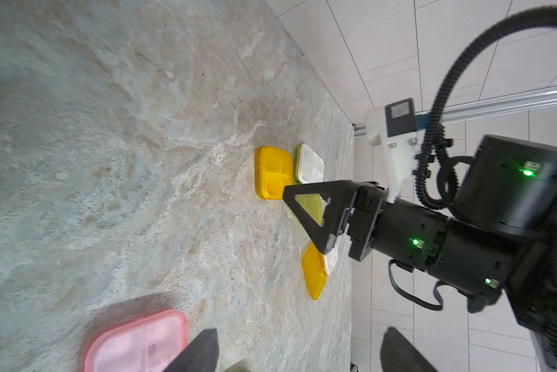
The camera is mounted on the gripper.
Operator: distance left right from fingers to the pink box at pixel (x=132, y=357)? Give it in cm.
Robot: left 13.0
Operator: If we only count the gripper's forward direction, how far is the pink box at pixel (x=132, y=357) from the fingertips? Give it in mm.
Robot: 48
